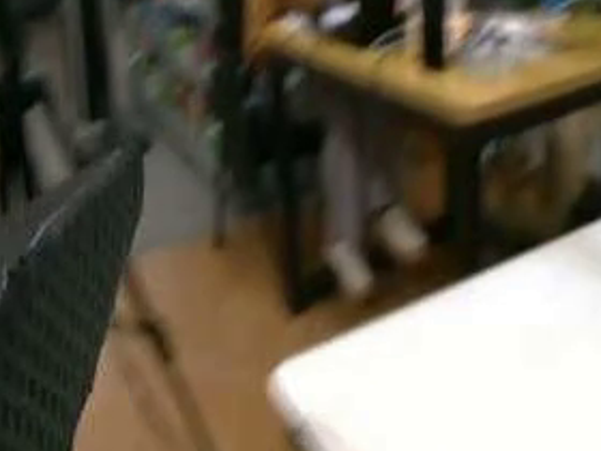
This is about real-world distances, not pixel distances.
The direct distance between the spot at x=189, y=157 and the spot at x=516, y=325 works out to 295cm.
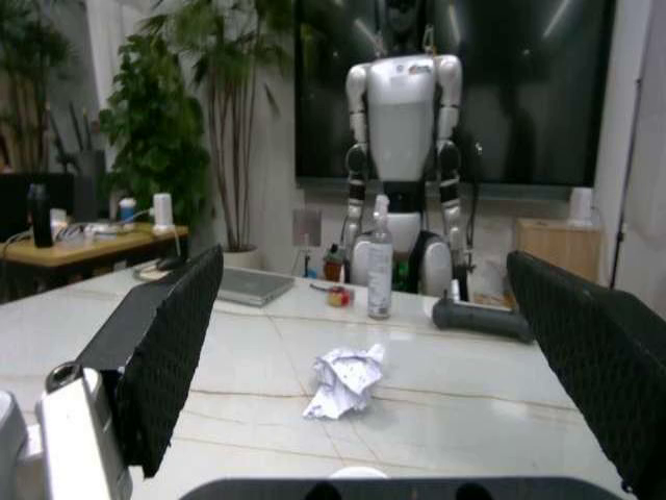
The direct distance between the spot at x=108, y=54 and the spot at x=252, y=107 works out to 128cm.
